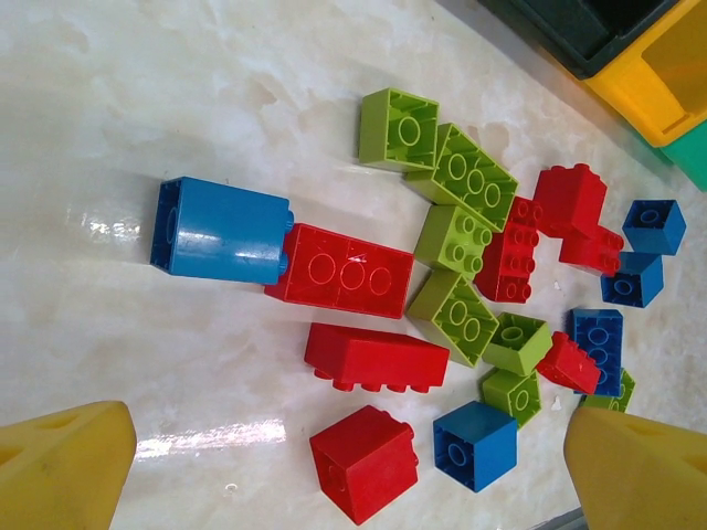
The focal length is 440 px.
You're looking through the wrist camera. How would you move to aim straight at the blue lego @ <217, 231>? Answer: left 1.7 in and up 0.8 in
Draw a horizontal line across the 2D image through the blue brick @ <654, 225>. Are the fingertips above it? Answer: no
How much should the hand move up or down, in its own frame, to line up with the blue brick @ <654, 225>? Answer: down 2.2 in
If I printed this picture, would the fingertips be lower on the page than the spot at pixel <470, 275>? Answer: yes
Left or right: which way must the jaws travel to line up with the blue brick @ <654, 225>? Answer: right
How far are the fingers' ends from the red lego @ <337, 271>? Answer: approximately 3.8 in
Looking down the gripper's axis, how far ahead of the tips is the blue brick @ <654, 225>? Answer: approximately 10.9 in
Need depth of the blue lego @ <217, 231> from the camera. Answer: approximately 5.6 in
